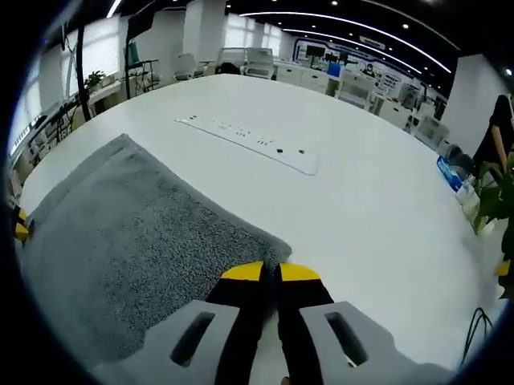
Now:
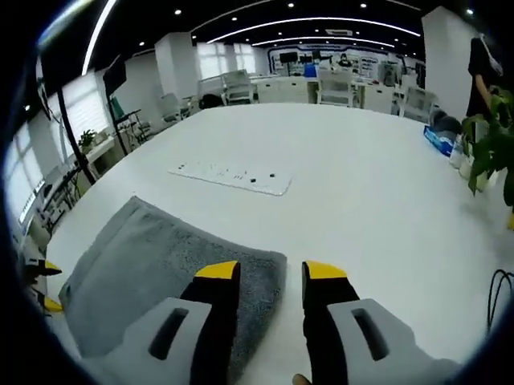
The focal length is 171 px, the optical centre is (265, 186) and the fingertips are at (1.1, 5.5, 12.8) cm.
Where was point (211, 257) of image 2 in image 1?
[198, 222]
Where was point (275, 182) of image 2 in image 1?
[304, 159]
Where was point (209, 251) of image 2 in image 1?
[197, 215]
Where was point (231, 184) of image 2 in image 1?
[253, 148]
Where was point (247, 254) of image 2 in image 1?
[247, 232]
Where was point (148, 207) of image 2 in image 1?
[137, 148]
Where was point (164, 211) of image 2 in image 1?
[153, 156]
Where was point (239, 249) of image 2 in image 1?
[238, 223]
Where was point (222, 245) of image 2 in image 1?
[216, 213]
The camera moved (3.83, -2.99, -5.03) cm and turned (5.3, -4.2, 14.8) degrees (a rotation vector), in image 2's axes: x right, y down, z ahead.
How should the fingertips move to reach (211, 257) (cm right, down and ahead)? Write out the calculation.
In image 1: (198, 222)
Lens distortion: too large to triangulate
Depth by eye ≈ 17.7 cm
Right of the camera ≈ -6.3 cm
Down from the camera ≈ 8.1 cm
From the fingertips = (right, down, depth) - fingertips = (-6.3, 8.1, 17.7) - (1.1, 5.5, 12.8) = (-7.4, 2.6, 4.9) cm
Between the fingers? no
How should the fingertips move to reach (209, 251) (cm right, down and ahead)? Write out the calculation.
In image 1: (197, 215)
Lens distortion: too large to triangulate
Depth by eye ≈ 18.3 cm
Right of the camera ≈ -6.7 cm
Down from the camera ≈ 7.7 cm
From the fingertips = (right, down, depth) - fingertips = (-6.7, 7.7, 18.3) - (1.1, 5.5, 12.8) = (-7.8, 2.2, 5.5) cm
Between the fingers? no
